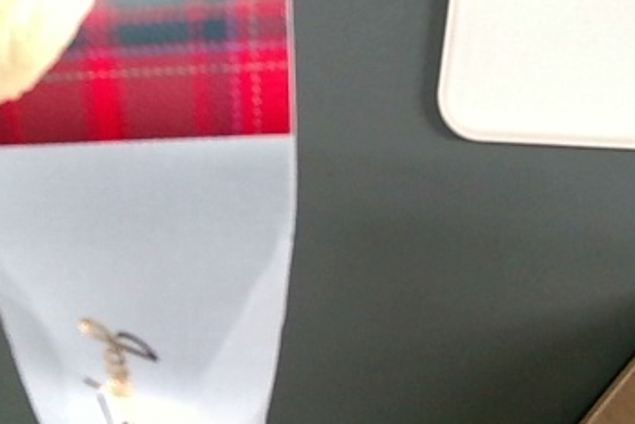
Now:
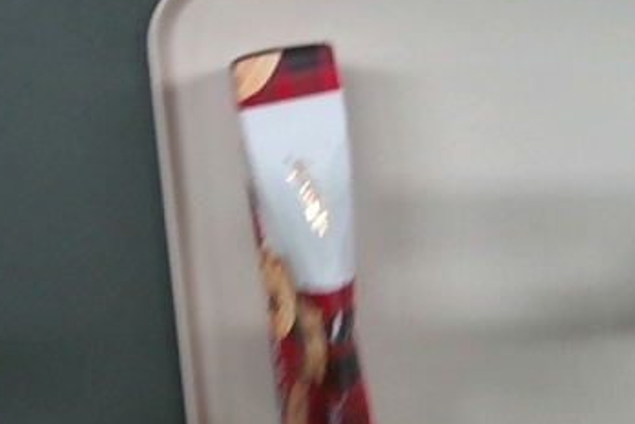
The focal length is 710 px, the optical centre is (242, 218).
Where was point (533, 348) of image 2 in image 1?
out of view
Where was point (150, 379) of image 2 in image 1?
[413, 45]
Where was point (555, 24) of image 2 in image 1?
out of view
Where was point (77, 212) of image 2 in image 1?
out of view
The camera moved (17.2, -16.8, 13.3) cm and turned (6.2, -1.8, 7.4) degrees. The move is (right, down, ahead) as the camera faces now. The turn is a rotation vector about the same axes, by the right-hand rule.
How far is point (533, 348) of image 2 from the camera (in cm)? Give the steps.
Match in image 1: out of view, so can't triangulate
Depth ≈ 36.8 cm
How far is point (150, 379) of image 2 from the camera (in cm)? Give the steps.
Match in image 1: (413, 45)
Lens distortion: small
With the camera's turn undone = (413, 45) rotated by (-6.2, 1.8, -7.4) degrees = (414, 102)
Parallax in y = 102 - 379 = -277 px
Pixels from centre = 102 - 218 = -116 px
Depth = (focal length · move down - pixels from centre · move ahead) / parallax = (710 · (-16.8) - (-116) · 13.3) / (-277) = (-11928 - (-1542.8)) / (-277) = -10385.2 / (-277) = 37.5 cm
